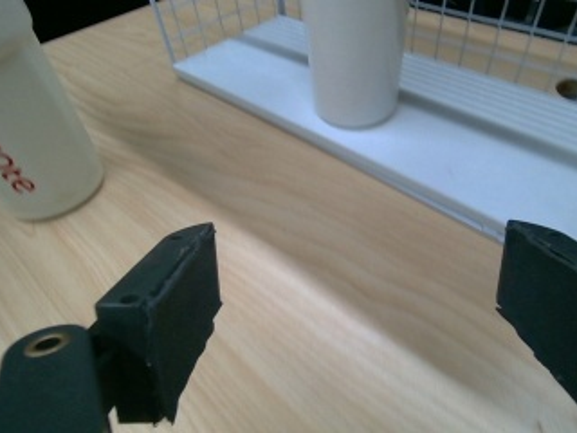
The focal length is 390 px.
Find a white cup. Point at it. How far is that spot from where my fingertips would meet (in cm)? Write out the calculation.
Where the fingertips would meet: at (354, 239), depth ≈ 11.2 cm
White cup: at (354, 27), depth ≈ 23.7 cm
Forward = object depth − fingertip depth = 23.7 − 11.2 = 12.5 cm
Right of the fingertips ≈ 1.0 cm
Down from the fingertips ≈ -12.1 cm
Distance = √(forward² + right² + down²) = √(12.5² + 1.0² + (-12.1)²) = 17.4 cm
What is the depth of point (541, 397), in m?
0.177
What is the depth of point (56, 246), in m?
0.254
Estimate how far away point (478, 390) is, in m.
0.180
